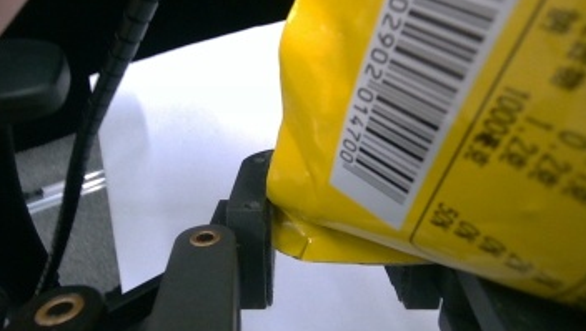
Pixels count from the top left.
From the viewpoint of this photo, point (117, 185) is 26.0 centimetres away.
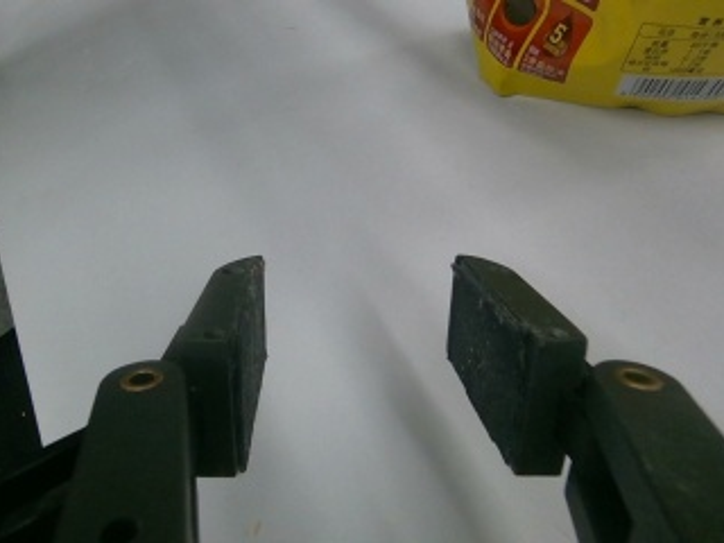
From the viewpoint of this photo, point (369, 313) is 15.8 centimetres away.
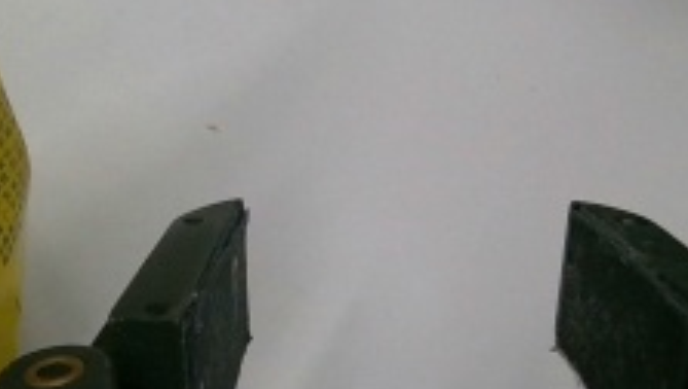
From the viewpoint of this photo, point (637, 137) is 25.1 centimetres away.
